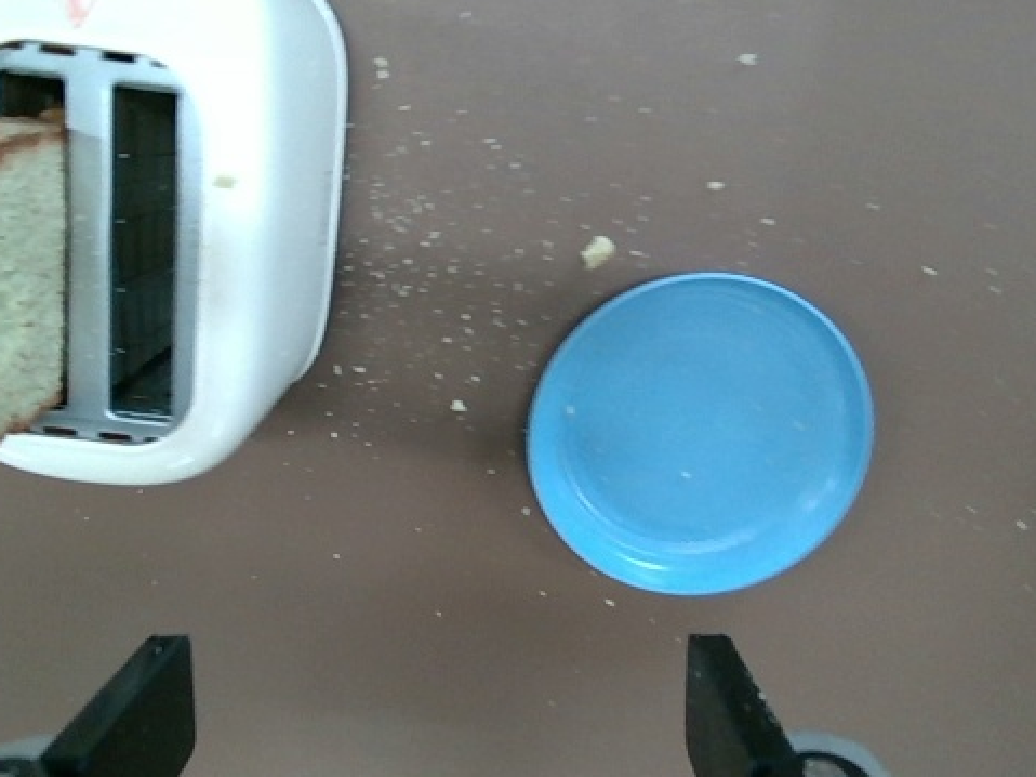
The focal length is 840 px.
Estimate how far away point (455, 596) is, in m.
0.533
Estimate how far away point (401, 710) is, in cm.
55.4
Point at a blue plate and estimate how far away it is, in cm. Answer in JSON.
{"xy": [701, 418], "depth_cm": 49.8}
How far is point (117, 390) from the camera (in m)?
0.338
